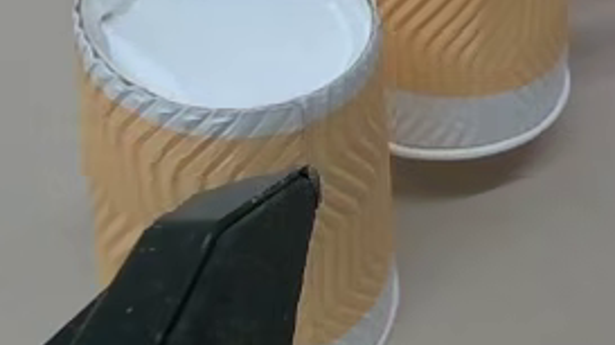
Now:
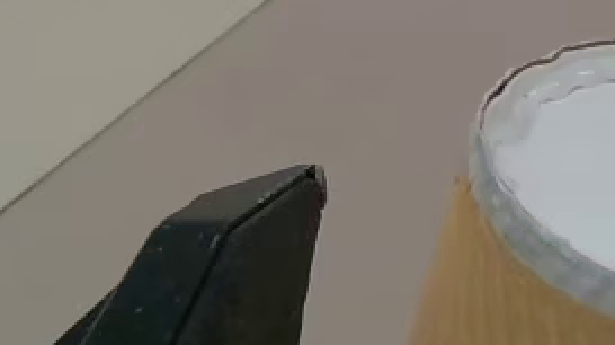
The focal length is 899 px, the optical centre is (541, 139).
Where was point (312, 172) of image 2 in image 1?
on the gripper
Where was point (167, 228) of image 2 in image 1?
on the gripper
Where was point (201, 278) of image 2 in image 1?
on the gripper
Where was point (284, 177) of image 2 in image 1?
on the gripper
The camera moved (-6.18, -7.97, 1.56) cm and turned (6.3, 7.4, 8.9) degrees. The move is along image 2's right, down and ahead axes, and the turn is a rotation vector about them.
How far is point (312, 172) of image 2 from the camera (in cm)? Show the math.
Match in image 1: it moves with the camera, so can't triangulate
Depth ≈ 10.1 cm
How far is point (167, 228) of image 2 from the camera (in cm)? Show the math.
Match in image 1: it moves with the camera, so can't triangulate
Depth ≈ 7.6 cm
